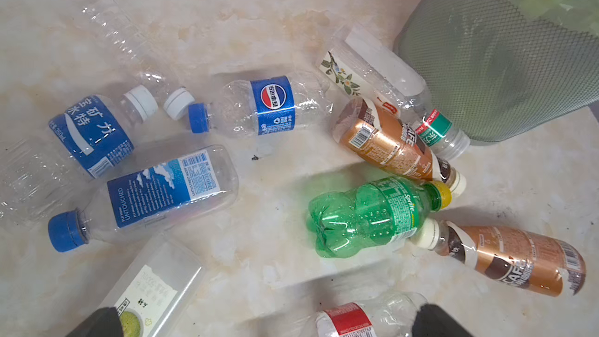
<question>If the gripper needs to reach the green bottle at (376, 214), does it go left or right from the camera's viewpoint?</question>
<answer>right</answer>
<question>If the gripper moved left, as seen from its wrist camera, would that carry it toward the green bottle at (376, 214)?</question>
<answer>no</answer>
